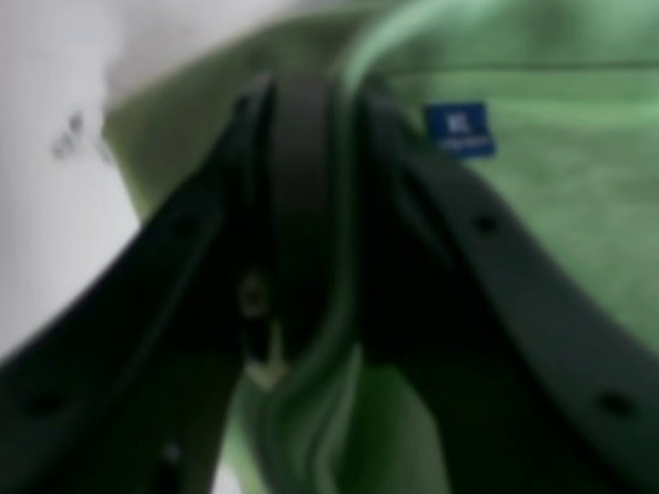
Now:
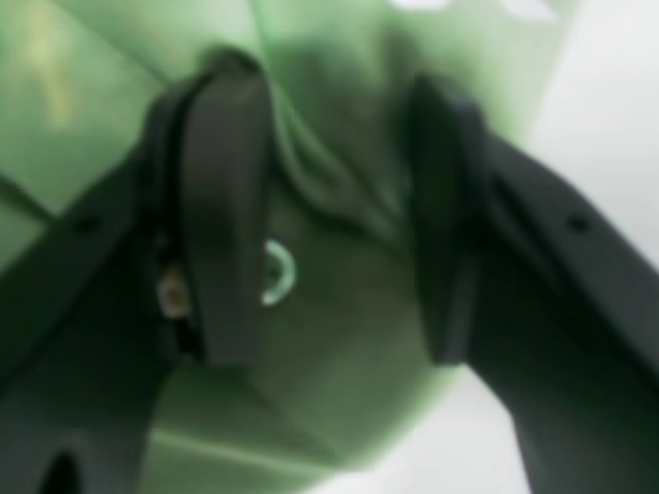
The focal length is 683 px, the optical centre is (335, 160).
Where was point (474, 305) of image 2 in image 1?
on the gripper
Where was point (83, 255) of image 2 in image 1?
on the gripper
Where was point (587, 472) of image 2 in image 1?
on the gripper
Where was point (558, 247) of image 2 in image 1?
on the gripper
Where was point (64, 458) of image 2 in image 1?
on the gripper
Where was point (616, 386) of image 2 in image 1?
on the gripper
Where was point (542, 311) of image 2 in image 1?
on the gripper
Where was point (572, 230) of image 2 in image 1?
on the gripper
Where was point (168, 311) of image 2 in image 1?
on the gripper
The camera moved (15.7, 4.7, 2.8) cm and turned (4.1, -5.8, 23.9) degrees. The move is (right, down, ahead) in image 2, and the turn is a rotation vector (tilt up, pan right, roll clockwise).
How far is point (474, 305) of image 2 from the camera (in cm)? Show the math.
In image 1: it moves with the camera, so can't triangulate
Depth by eye ~ 9.3 cm
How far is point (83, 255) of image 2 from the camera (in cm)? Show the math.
In image 1: it moves with the camera, so can't triangulate
Depth by eye ~ 7.8 cm
